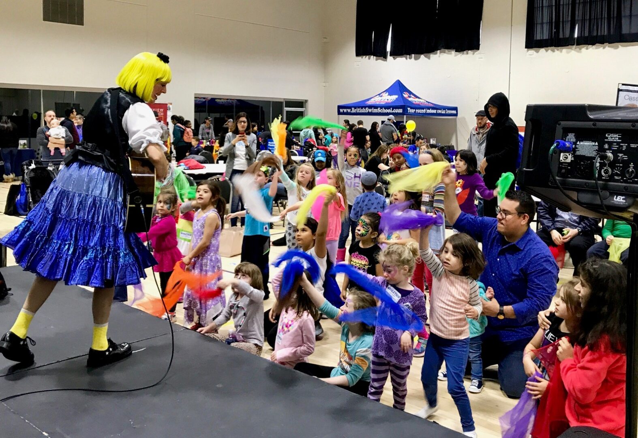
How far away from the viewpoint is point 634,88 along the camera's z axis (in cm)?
962

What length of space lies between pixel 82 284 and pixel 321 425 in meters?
1.08

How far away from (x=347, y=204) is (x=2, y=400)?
3.72 metres

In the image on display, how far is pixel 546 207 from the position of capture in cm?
565

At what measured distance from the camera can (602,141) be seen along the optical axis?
1.49 metres

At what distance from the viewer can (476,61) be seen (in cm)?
1525

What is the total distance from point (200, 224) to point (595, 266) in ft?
8.51

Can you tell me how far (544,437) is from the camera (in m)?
2.33

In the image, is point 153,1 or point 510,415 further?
point 153,1

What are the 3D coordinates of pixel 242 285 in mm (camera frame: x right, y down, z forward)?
(-438, 380, 3504)

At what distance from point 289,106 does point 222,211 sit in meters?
14.7

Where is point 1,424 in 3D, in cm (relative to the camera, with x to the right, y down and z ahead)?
(-112, 72, 215)

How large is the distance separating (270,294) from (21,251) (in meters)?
3.13

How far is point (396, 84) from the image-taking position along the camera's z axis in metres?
15.0

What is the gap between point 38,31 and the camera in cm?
1348

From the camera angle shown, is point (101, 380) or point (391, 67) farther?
point (391, 67)

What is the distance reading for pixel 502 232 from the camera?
3396 mm

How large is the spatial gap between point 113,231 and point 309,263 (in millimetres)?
952

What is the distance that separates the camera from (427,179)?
2869 mm

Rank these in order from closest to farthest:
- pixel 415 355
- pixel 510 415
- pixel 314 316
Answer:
1. pixel 510 415
2. pixel 314 316
3. pixel 415 355

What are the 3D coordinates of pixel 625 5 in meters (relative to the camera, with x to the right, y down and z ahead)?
(6.20, -4.30, 12.35)

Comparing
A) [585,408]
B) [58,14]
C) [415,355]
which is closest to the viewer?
[585,408]

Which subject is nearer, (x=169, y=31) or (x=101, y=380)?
(x=101, y=380)
